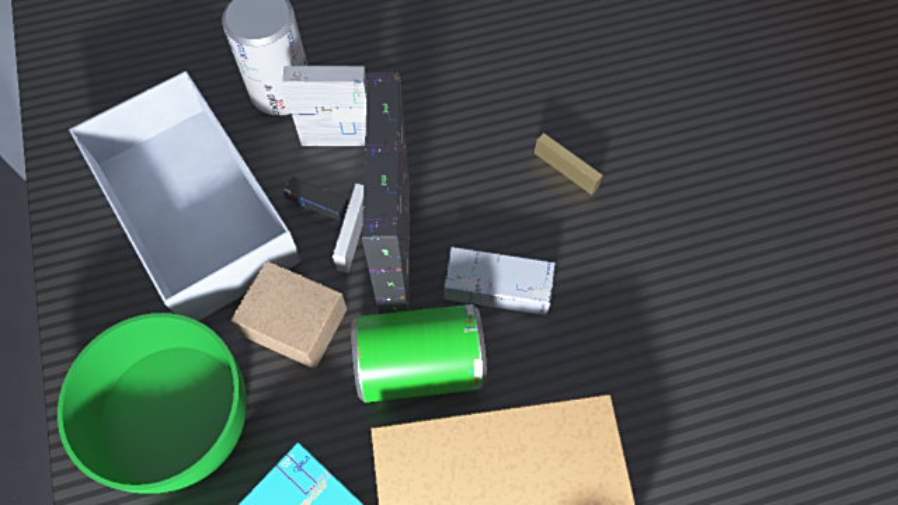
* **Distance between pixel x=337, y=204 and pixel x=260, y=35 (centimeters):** 17.1 centimeters
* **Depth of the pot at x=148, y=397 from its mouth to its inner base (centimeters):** 6.0 centimeters
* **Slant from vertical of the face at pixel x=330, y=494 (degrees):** 90°
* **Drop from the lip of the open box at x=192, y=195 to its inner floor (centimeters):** 6.4 centimeters
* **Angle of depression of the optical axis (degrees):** 66°
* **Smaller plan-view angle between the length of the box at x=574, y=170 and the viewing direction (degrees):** 49°
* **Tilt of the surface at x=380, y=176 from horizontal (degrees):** 0°
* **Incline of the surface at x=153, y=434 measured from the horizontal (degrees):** 0°
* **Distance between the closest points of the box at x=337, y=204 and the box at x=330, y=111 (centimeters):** 4.5 centimeters
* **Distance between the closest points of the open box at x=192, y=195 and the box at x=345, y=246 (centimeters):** 3.7 centimeters
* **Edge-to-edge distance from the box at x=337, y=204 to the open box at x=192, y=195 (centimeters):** 2.0 centimeters
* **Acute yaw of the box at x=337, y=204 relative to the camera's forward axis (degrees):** 67°
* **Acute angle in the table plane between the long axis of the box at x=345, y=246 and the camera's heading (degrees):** 12°
